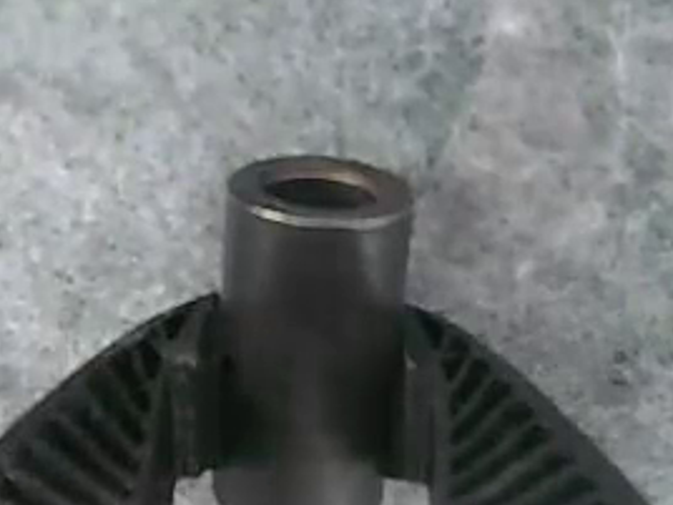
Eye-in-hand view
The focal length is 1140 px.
**the camera and the point at column 345, row 383 more than 0.18 meters apart?**
No.

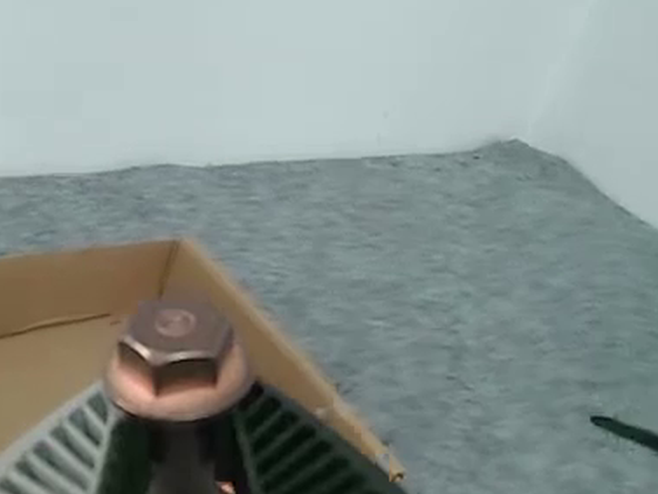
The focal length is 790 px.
**the camera and the point at column 173, row 421 more than 0.2 meters apart?**
No.

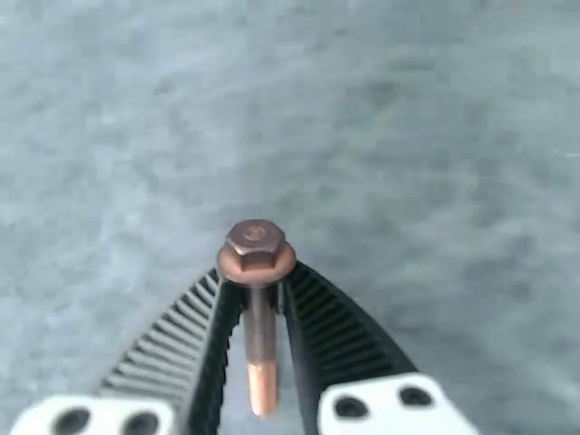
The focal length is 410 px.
**the camera and the copper bolt located at column 259, row 335 more than 0.07 meters apart?**
Yes.

